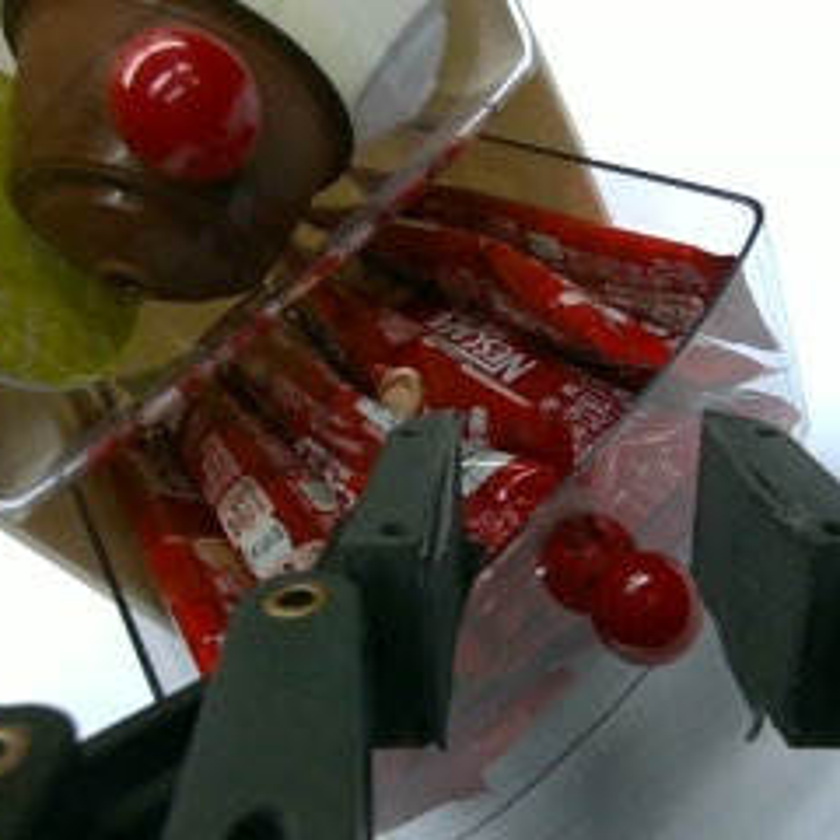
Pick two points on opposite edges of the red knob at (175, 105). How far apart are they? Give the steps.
True size ≈ 1.6 cm
Opposite edges: (110, 105), (257, 105)
Size in pixels = 257 - 110 = 147 px
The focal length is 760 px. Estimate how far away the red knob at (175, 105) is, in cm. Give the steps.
Distance = focal length · true size / size in pixels = 760 · 1.6 / 147 = 8.3 cm
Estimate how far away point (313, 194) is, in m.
0.126
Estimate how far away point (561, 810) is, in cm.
15.7
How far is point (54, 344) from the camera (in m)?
0.119
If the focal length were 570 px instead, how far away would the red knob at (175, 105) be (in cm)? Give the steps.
Distance = focal length · true size / size in pixels = 570 · 1.6 / 147 = 6.2 cm
